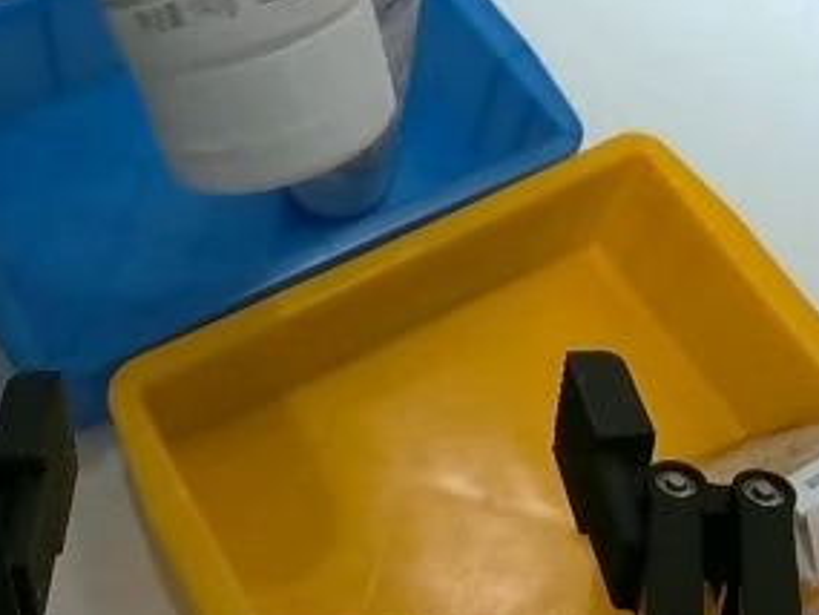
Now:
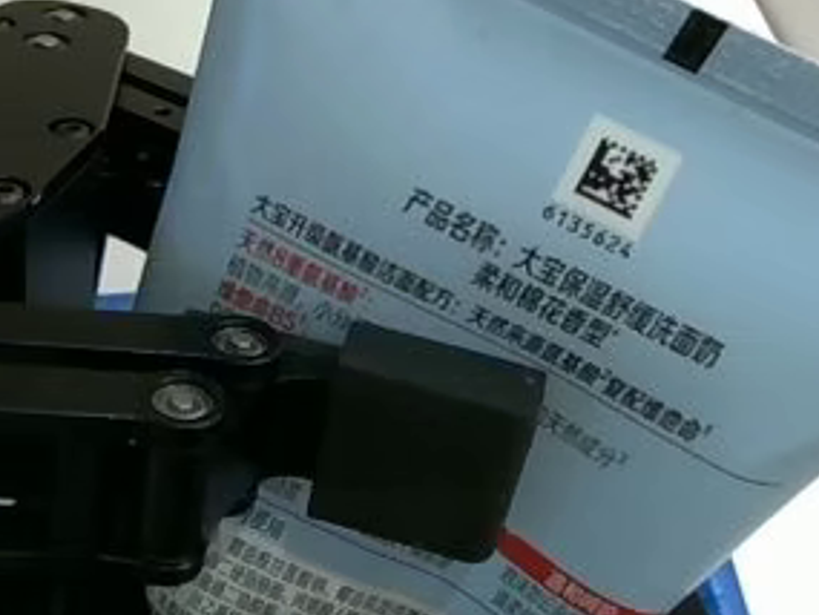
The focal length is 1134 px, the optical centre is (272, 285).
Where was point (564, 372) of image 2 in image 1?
out of view
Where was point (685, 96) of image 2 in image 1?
out of view
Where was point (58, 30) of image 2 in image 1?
out of view
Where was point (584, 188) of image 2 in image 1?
out of view
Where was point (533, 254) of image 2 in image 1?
out of view
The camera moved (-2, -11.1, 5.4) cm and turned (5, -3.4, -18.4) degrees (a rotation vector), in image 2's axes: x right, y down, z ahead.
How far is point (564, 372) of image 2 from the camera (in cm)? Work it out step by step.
Same point in image 1: out of view, so can't triangulate
Depth ≈ 10.4 cm
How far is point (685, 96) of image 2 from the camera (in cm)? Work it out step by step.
Same point in image 1: out of view, so can't triangulate
Depth ≈ 9.3 cm
